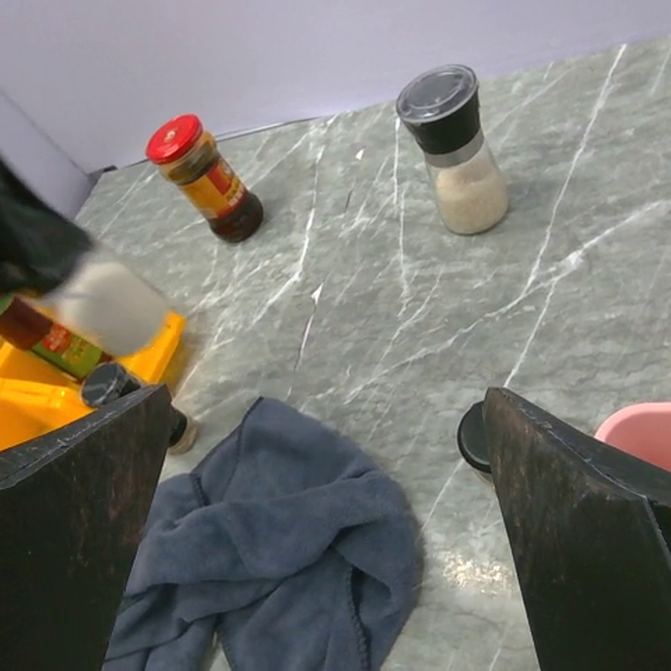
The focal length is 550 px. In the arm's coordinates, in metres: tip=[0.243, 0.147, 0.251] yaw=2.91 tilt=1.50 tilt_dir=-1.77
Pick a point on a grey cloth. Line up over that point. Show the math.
Grey cloth: pixel (281, 548)
Spot straight below the gripper: (514, 578)
Gap right in the picture ~ -0.147 m
Gap up in the picture ~ 0.025 m
Picture right, in the arm's axes = (cos(yaw), sin(yaw)) = (cos(2.91), sin(2.91)) = (-0.973, 0.230)
Picture up, in the arm's axes = (-sin(yaw), cos(yaw)) = (-0.230, -0.973)
Move = gap right * picture right + gap up * picture up = -0.147 * (-0.973, 0.230) + 0.025 * (-0.230, -0.973) = (0.137, -0.058) m
Target = tip + move = (0.243, 0.147) + (0.137, -0.058) = (0.380, 0.089) m
Length of the move = sqrt(0.137**2 + (-0.058)**2) = 0.149 m
Lined up before moving (within 0.02 m)? 0.149 >= 0.02, so no
